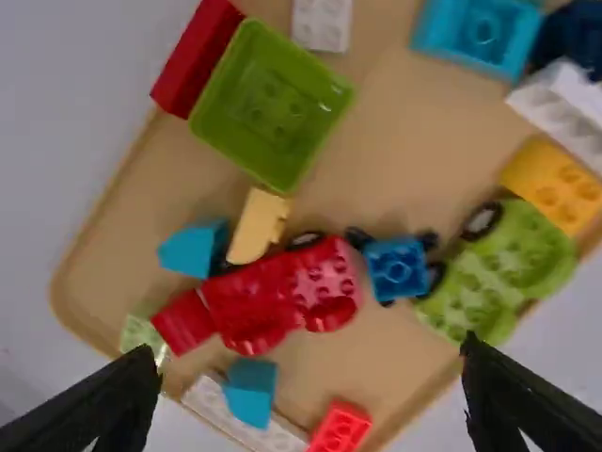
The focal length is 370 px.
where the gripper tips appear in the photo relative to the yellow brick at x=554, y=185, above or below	below
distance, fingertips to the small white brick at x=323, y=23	19 centimeters
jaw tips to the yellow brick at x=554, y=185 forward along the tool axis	13 centimeters
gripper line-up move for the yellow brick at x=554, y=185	right by 14 centimeters, then up by 0 centimeters
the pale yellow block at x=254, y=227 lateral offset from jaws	left by 3 centimeters
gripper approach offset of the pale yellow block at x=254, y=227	12 centimeters
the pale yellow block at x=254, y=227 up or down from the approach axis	down
